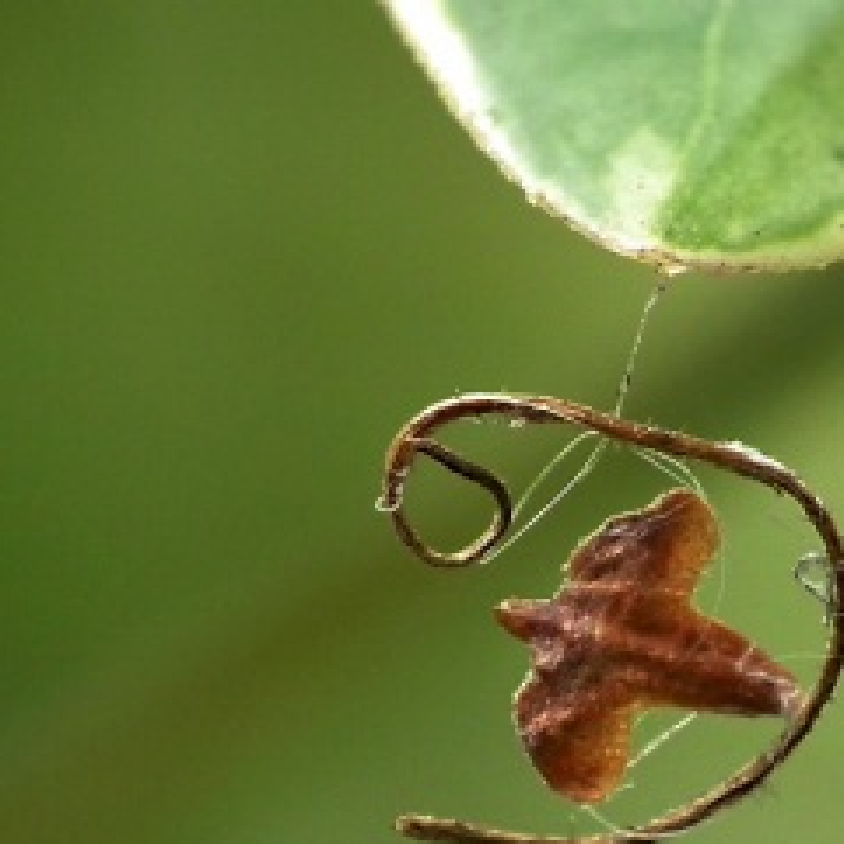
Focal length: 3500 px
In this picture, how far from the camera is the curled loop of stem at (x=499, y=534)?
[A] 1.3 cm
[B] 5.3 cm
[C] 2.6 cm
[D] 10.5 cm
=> [D]
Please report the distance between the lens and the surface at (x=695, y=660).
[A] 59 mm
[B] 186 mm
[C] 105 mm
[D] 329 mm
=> [C]
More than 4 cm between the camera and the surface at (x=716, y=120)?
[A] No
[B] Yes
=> [B]
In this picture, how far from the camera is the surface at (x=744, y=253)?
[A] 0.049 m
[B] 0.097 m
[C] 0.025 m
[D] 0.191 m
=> [B]
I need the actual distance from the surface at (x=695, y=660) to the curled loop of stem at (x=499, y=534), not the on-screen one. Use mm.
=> 7 mm
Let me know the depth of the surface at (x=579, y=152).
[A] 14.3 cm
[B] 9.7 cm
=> [B]
